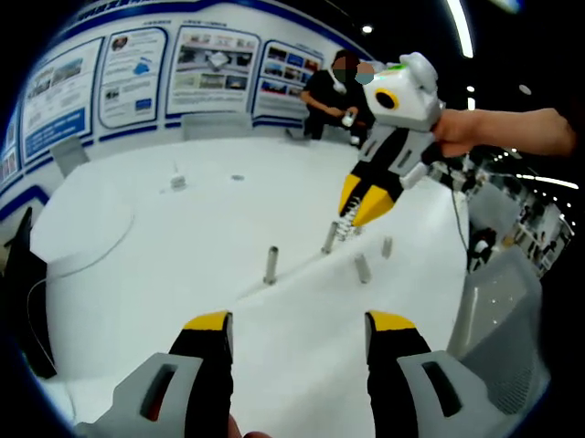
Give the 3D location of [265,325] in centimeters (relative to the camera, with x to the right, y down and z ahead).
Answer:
(-3.4, 11.4, 19.4)

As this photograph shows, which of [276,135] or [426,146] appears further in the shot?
[276,135]

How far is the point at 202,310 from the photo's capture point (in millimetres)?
190

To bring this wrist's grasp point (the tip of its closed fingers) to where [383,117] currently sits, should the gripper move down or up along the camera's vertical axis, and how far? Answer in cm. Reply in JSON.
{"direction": "up", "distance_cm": 17.9}

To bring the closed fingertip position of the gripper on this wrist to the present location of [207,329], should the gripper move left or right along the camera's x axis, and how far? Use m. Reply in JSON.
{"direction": "left", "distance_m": 0.046}

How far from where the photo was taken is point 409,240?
40.8cm

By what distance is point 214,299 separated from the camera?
0.678ft

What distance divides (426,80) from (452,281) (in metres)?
0.39

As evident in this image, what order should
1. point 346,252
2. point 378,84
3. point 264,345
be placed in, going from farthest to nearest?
1. point 346,252
2. point 264,345
3. point 378,84

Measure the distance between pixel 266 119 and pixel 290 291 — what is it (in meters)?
2.42

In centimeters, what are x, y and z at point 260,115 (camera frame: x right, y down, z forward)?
(-42.7, -133.2, 210.7)

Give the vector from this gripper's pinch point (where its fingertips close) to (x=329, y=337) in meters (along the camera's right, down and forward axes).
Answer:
(0.035, 0.073, 0.079)

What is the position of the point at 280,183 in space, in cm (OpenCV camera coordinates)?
(-4.3, -10.9, 52.6)

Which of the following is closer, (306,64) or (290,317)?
(290,317)

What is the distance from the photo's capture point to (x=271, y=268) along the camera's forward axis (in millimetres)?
228

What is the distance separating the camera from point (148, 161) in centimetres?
52.9

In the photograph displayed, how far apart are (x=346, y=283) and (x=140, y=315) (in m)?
0.28

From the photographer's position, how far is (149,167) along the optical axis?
0.49 metres

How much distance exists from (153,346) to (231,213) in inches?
10.83

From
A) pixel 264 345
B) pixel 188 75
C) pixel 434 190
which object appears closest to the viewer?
pixel 264 345

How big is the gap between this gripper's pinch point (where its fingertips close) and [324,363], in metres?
0.11

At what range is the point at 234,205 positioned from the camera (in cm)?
39.0

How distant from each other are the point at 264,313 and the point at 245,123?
1098 millimetres

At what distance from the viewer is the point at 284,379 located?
145 millimetres

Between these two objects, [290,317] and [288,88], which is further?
[288,88]

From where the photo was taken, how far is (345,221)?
0.21 m

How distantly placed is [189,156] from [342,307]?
70.4 centimetres
